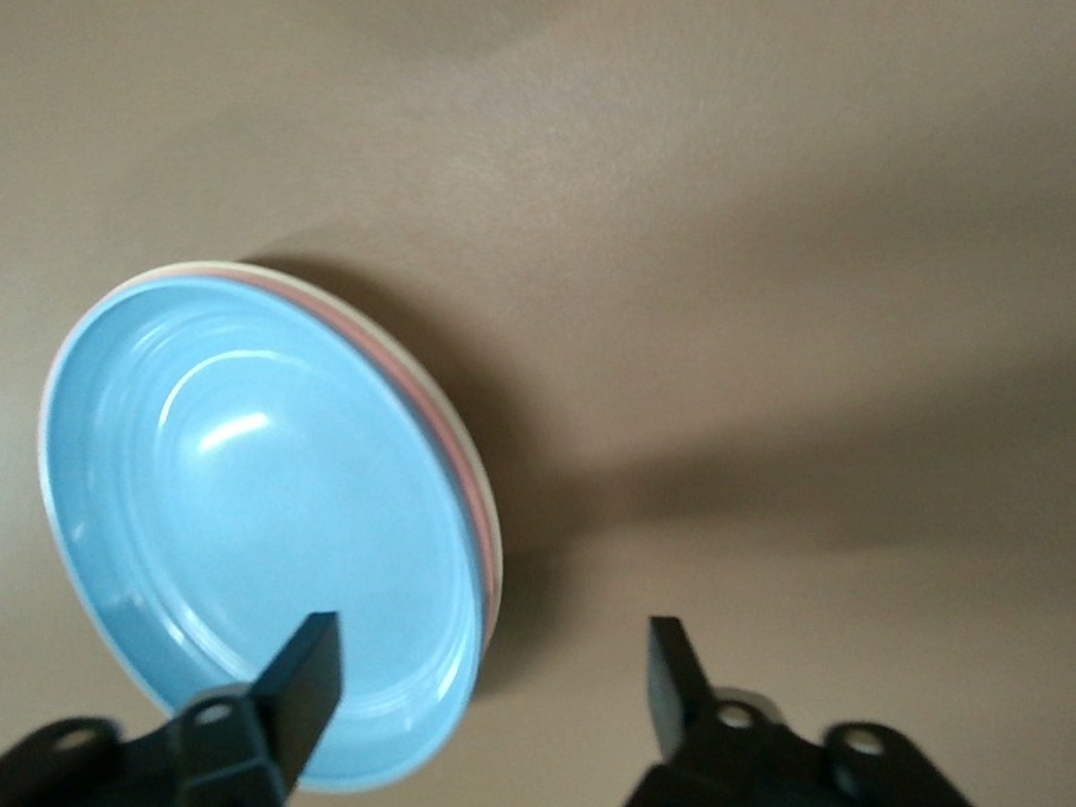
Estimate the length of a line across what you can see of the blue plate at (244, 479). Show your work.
True size ≈ 19.3 cm
Edge pixels: (103, 302), (426, 759)
Apparent size = √((426 − 103)² + (759 − 302)²) = 560 px
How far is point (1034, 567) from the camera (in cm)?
19.6
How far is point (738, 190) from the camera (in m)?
0.185
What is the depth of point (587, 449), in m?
0.224
